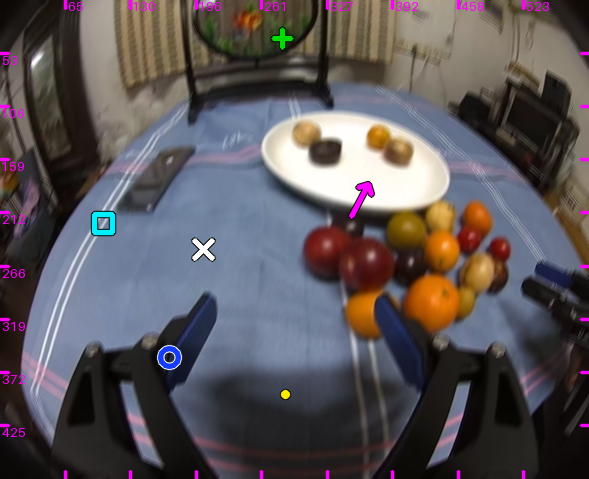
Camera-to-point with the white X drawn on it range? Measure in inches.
8.0 in
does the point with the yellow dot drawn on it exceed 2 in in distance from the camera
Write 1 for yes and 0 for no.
1
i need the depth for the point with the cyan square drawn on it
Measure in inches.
9.0 in
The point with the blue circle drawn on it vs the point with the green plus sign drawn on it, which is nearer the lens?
The point with the blue circle drawn on it
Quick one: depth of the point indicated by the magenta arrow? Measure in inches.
10.4 in
